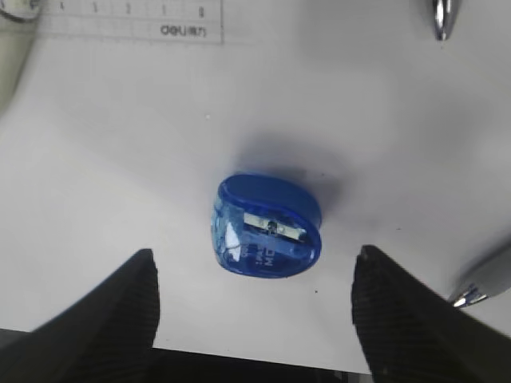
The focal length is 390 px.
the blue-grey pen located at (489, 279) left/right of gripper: Right.
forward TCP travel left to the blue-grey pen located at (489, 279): 1.4 centimeters.
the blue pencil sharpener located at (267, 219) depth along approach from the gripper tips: 1.6 centimeters.
